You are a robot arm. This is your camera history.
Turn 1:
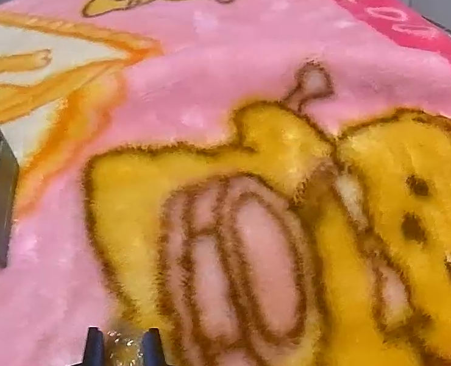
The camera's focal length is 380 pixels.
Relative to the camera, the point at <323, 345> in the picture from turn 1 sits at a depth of 11.0 centimetres.
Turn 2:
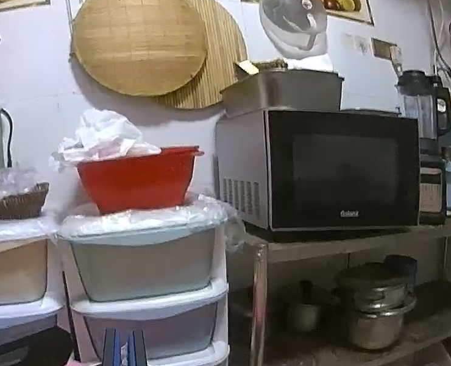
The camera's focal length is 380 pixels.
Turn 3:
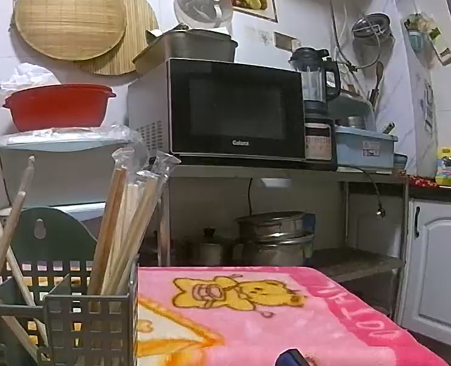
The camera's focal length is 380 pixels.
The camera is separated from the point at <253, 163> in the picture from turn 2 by 86.0 centimetres.
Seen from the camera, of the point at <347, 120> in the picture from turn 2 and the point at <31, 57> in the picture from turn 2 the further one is the point at <31, 57> in the picture from turn 2.
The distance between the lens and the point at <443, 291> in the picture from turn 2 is 137.5 centimetres.
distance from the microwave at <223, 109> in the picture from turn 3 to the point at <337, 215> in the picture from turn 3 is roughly 106.2 centimetres
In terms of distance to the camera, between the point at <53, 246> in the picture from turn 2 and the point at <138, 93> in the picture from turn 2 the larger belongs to the point at <138, 93> in the picture from turn 2.
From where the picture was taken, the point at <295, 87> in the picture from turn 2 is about 80.8 centimetres away.
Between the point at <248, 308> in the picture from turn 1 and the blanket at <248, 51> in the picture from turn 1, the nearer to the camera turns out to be the point at <248, 308> in the picture from turn 1.
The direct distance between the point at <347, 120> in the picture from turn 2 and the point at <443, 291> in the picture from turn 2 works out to 105.4 centimetres.
